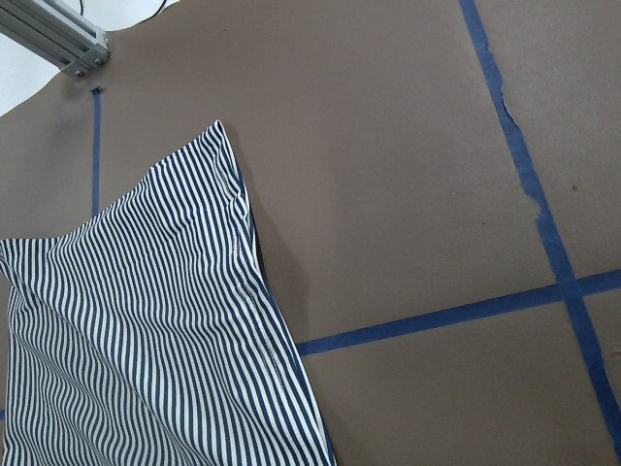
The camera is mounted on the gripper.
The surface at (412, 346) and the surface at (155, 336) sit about 22.3 centimeters from each other.
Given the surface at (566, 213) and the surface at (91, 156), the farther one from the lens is the surface at (91, 156).
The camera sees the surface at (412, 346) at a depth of 28.8 centimeters.
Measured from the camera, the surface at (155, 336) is 38.7 centimeters away.
